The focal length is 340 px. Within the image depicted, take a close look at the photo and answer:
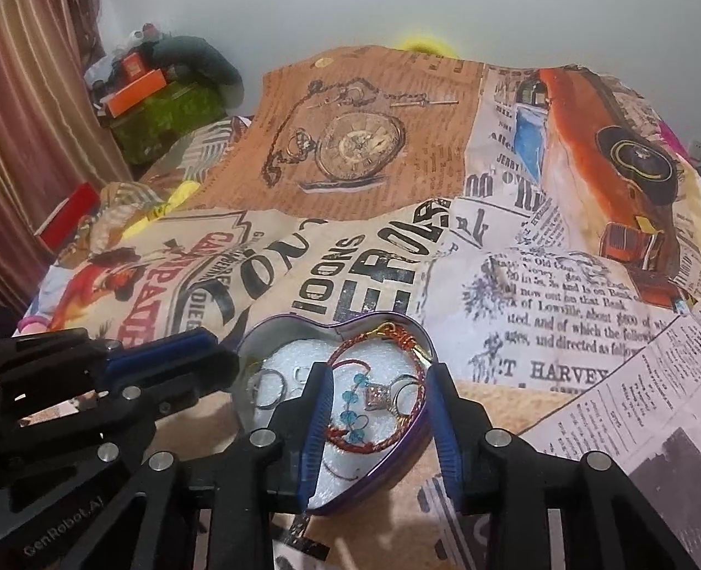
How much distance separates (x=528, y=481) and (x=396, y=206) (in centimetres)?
34.3

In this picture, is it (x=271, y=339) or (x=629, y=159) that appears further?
(x=629, y=159)

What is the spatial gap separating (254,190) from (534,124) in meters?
0.42

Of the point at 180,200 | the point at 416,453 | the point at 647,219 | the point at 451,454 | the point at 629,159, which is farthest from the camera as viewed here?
the point at 180,200

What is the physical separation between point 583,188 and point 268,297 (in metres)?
0.39

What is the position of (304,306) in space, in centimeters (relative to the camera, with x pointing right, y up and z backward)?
(-2.8, -1.3, -20.7)

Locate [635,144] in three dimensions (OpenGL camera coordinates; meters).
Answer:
(0.424, 0.218, -0.346)

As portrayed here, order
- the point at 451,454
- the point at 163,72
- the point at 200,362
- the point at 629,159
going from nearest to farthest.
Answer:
the point at 451,454, the point at 200,362, the point at 629,159, the point at 163,72

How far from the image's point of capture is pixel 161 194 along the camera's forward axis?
83.1 centimetres

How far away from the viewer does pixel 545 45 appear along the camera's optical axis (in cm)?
83.4

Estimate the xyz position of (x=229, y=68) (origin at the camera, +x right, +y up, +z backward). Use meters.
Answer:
(-0.583, 1.009, -1.289)

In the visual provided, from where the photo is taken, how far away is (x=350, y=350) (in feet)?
0.54

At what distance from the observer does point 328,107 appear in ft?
1.56

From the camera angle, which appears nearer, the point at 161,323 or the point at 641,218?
the point at 161,323

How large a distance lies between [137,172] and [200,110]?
47.4 cm

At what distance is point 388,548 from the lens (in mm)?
117

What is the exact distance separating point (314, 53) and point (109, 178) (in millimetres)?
1192

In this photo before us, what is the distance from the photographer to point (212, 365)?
0.407ft

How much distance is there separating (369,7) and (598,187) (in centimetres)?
113.7

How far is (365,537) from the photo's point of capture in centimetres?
12.3

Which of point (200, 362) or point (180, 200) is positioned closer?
point (200, 362)

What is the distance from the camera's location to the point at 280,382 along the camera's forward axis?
16.3cm

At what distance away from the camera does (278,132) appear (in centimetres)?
49.5
